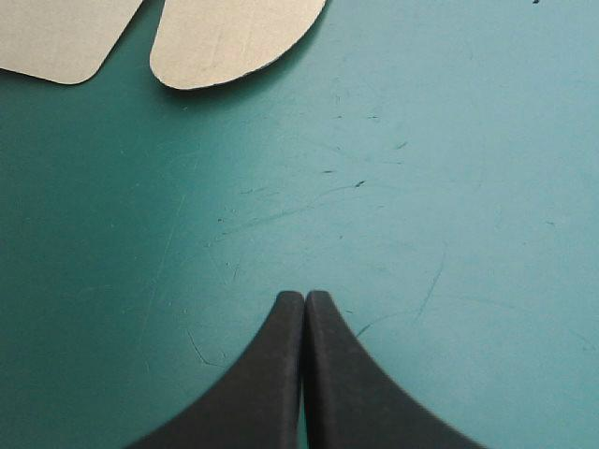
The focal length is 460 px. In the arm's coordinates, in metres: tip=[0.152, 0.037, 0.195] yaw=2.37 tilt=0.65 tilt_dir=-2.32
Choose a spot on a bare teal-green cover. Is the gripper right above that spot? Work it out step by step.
Bare teal-green cover: pixel (422, 186)
Going straight down, the gripper lands at: (303, 331)
Error right in the picture ≈ 0.065 m
Error up in the picture ≈ 0.078 m
Picture right, in the arm's axes = (cos(yaw), sin(yaw)) = (cos(2.37), sin(2.37)) = (-0.717, 0.697)
Picture up, in the arm's axes = (-sin(yaw), cos(yaw)) = (-0.697, -0.717)
Move = error right * picture right + error up * picture up = 0.065 * (-0.717, 0.697) + 0.078 * (-0.697, -0.717) = (-0.101, -0.011) m
New position = tip + move = (0.152, 0.037) + (-0.101, -0.011) = (0.051, 0.026) m
Length of the move = sqrt((-0.101)^2 + (-0.011)^2) = 0.102 m
Lined up (within 0.02 m)? 0.102 >= 0.02, so no
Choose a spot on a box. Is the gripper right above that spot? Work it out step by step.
Box: pixel (226, 37)
Going straight down, the gripper lands at: (303, 331)
Error right in the picture ≈ -0.047 m
Error up in the picture ≈ 0.165 m
Picture right, in the arm's axes = (cos(yaw), sin(yaw)) = (cos(2.37), sin(2.37)) = (-0.717, 0.697)
Picture up, in the arm's axes = (-sin(yaw), cos(yaw)) = (-0.697, -0.717)
Move = error right * picture right + error up * picture up = -0.047 * (-0.717, 0.697) + 0.165 * (-0.697, -0.717) = (-0.081, -0.151) m
New position = tip + move = (0.152, 0.037) + (-0.081, -0.151) = (0.071, -0.114) m
Length of the move = sqrt((-0.081)^2 + (-0.151)^2) = 0.171 m
Lined up (within 0.02 m)? 0.171 >= 0.02, so no
